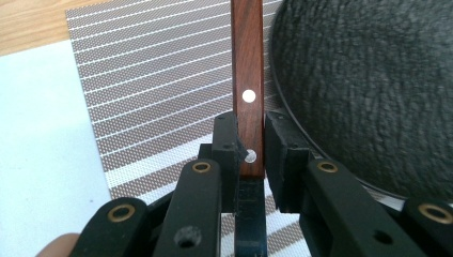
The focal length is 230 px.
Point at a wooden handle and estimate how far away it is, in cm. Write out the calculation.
Position in the image: (250, 75)
Endpoints: (233, 89), (263, 89)
Apparent size = 263 - 233 = 30 px
Real size: about 1.3 cm
Distance from the camera = focal length * real size / apparent size = 230 * 1.3 / 30 = 10.0 cm
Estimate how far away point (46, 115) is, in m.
0.17
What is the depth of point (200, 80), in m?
0.18
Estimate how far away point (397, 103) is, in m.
0.18
